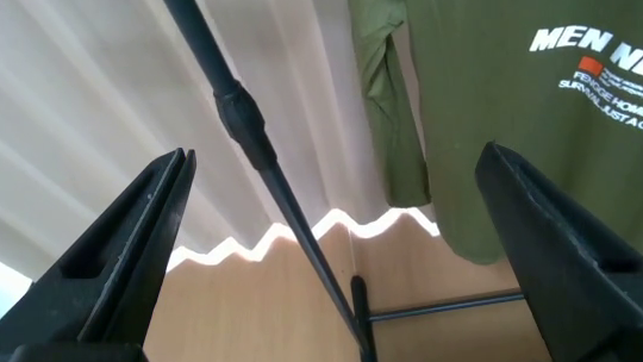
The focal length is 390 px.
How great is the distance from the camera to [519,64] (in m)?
0.33

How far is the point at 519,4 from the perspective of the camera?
0.950ft

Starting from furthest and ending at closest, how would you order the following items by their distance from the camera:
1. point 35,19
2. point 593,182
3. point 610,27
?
point 35,19 → point 593,182 → point 610,27

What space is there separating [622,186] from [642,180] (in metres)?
0.02

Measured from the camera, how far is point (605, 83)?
30.4 cm

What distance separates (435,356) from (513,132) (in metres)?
0.66

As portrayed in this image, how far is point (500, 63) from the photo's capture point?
1.112ft

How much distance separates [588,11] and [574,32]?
19mm

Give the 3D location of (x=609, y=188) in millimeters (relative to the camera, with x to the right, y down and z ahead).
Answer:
(269, 7, 373)

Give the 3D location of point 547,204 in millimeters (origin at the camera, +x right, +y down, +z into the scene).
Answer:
(64, 7, 114)

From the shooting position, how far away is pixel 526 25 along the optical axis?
30.1 cm

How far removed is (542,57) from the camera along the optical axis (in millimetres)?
318

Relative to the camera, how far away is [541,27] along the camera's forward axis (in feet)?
0.97

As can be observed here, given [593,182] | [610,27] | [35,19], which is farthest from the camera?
[35,19]

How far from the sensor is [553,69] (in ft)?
1.06

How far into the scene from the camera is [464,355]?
86.7 centimetres

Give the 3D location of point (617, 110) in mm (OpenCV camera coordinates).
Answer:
(231, -56, 311)

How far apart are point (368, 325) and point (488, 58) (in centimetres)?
74.3

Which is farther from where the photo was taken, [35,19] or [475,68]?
[35,19]

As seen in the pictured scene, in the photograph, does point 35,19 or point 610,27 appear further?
point 35,19

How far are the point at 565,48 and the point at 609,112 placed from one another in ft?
0.22

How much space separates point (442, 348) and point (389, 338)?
11.7 centimetres
